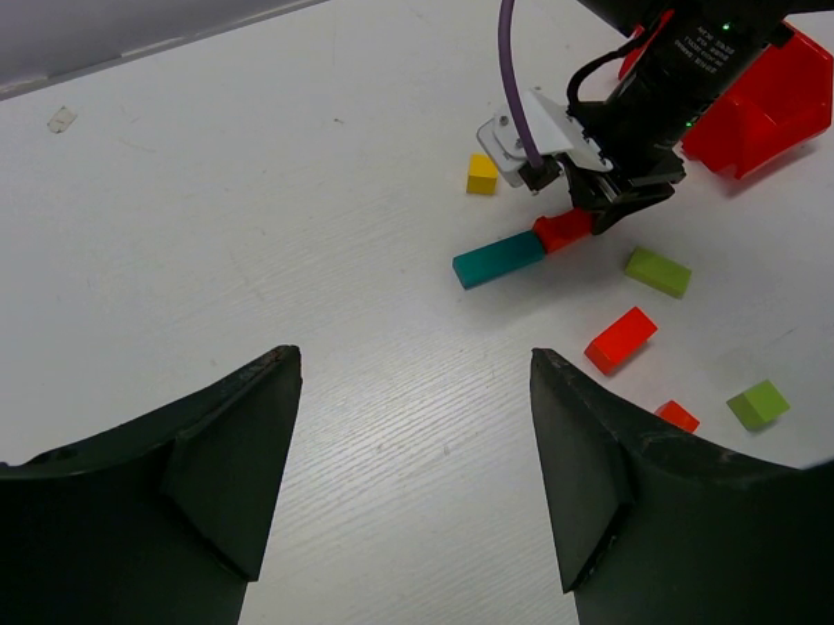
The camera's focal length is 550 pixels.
Counting only the direction the gripper points, the lime-green block at [650, 268] is ahead of the jaw tips by 8.9 inches.
The left/right gap between the gripper fingers and the lime-green block at [650, 268] measures 7.4 inches right.
